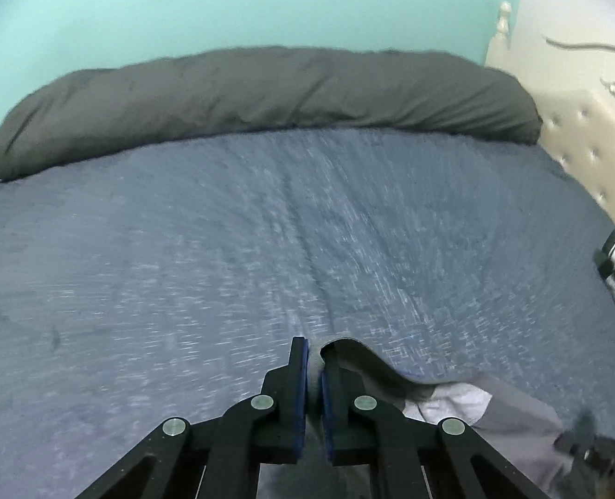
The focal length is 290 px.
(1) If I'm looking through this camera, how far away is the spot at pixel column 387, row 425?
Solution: Depth: 7 centimeters.
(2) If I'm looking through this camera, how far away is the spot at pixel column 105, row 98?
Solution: Depth: 50 centimeters.
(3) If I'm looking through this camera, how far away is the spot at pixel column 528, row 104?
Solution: Depth: 69 centimeters.
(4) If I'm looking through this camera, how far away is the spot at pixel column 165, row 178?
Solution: Depth: 49 centimeters.
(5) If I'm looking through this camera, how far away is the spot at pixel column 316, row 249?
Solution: Depth: 39 centimeters.
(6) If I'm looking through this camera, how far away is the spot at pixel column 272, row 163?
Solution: Depth: 54 centimeters.
